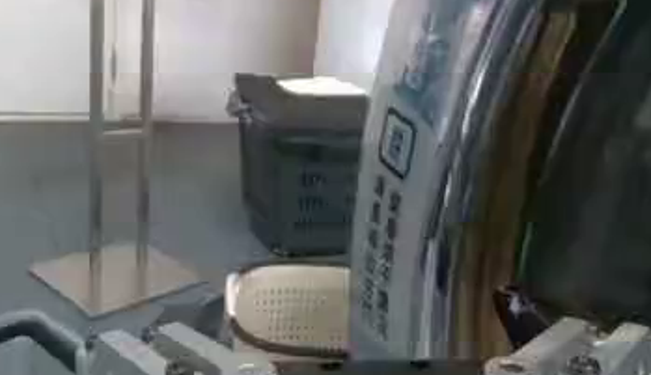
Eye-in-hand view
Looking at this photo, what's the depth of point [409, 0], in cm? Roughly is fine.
20 cm.

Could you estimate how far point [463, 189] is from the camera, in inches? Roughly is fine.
7 in.

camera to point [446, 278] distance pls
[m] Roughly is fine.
0.20 m.

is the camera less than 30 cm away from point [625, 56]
Yes.

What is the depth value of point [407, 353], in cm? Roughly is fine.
21 cm.

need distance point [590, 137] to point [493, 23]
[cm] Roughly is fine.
6 cm.

